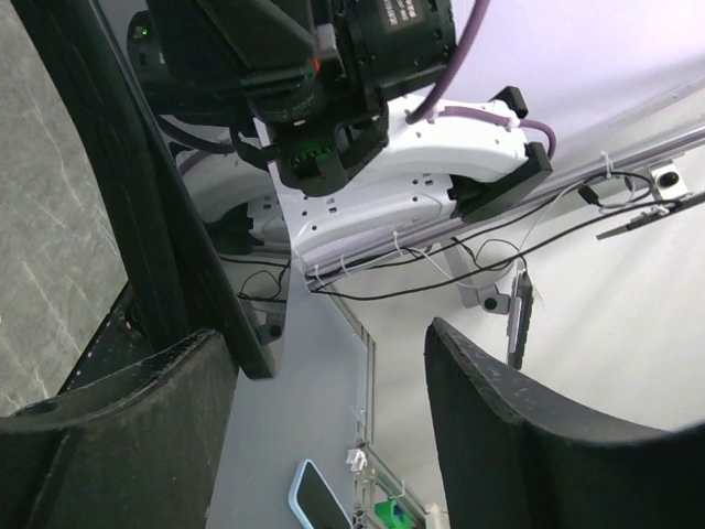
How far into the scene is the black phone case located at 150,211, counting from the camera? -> 10.6cm.
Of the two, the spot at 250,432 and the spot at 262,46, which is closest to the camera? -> The spot at 262,46.
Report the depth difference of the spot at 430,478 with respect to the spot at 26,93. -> 143.0cm.
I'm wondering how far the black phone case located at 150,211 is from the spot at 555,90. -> 78.8cm.
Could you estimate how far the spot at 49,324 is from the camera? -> 40.1cm.
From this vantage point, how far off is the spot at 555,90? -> 75.2cm.
